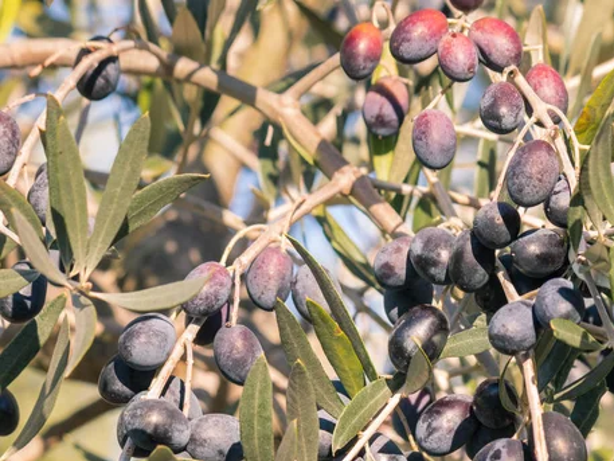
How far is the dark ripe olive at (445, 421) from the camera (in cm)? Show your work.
Edge pixels: (415, 425), (476, 425)
Actual span ≈ 2.2 cm
Span in the image = 476 − 415 = 61 px
Focal length ≈ 4470 px
Depth = focal length × actual span ÷ span in the image = 4470 × 2.2 ÷ 61 = 161.2 cm
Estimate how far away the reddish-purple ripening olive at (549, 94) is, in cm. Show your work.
Edge pixels: (534, 65), (565, 113)
Actual span ≈ 2.1 cm
Span in the image = √((565 − 534)² + (113 − 65)²) = 57 px
Depth = focal length × actual span ÷ span in the image = 4470 × 2.1 ÷ 57 = 164.7 cm
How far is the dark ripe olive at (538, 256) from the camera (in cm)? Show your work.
Edge pixels: (510, 251), (567, 251)
Actual span ≈ 2.1 cm
Span in the image = 567 − 510 = 57 px
Depth = focal length × actual span ÷ span in the image = 4470 × 2.1 ÷ 57 = 164.7 cm
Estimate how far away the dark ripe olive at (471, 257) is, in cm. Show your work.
Edge pixels: (469, 230), (469, 292)
Actual span ≈ 2.3 cm
Span in the image = 292 − 230 = 62 px
Depth = focal length × actual span ÷ span in the image = 4470 × 2.3 ÷ 62 = 165.8 cm
